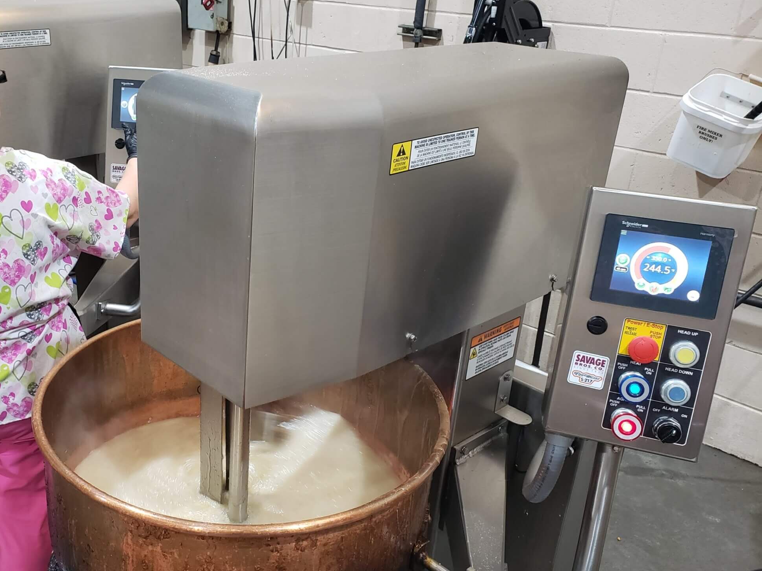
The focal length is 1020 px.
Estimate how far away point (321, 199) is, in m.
1.404
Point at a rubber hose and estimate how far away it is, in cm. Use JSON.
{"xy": [544, 470], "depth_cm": 190.8}
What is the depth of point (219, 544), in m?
1.535
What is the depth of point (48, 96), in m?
2.828
